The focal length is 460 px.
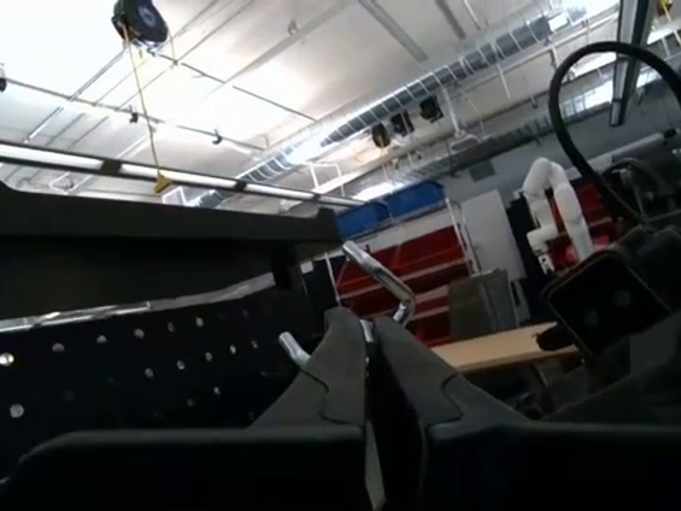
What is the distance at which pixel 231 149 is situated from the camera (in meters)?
4.678

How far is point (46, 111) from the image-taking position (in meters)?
3.340

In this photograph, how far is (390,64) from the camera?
13.524 ft

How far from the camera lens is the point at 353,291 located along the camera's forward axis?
12.989 ft

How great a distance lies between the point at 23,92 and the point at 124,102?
2.294 ft

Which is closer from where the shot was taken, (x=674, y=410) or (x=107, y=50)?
(x=674, y=410)

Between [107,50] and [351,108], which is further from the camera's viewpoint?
[351,108]

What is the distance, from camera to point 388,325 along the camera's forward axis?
0.098 meters

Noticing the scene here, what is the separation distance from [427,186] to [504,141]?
89.2 centimetres

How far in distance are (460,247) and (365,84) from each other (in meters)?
1.797

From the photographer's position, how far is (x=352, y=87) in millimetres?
4308

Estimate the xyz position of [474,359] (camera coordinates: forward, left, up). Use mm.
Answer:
(2066, -599, -467)

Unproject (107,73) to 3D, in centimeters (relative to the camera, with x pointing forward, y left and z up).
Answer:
(324.0, 167.9, 131.1)

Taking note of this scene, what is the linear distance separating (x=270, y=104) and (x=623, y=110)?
316.6cm

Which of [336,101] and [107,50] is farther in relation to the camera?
[336,101]

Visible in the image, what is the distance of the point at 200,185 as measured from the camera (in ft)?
13.671

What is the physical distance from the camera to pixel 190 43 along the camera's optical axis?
328.4 centimetres
